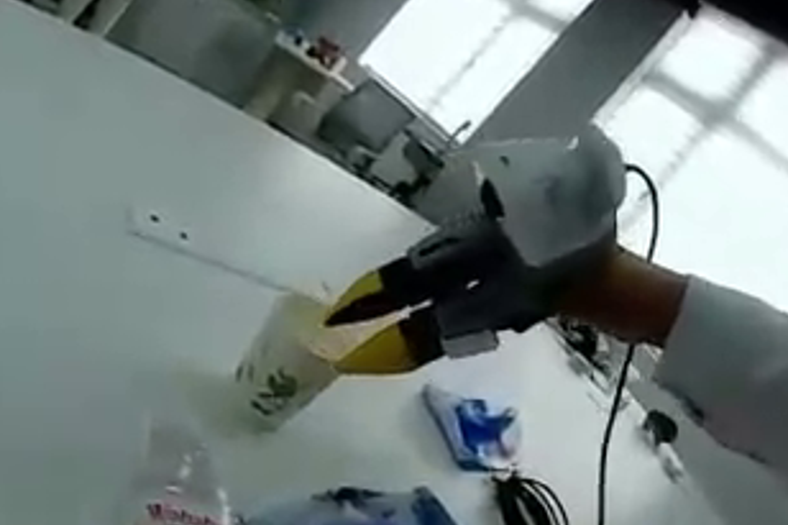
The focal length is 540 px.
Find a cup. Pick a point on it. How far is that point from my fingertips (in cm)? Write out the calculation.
Where the fingertips would meet: pixel (336, 521), depth ≈ 12.4 cm
Cup: pixel (292, 357), depth ≈ 34.7 cm
Forward = object depth - fingertip depth = 34.7 - 12.4 = 22.3 cm
Right of the fingertips ≈ -3.2 cm
Down from the fingertips ≈ -2.2 cm
Straight-line distance = √(forward² + right² + down²) = √(22.3² + (-3.2)² + (-2.2)²) = 22.6 cm
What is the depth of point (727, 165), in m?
2.12
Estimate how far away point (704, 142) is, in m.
2.23
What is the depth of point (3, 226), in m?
0.34
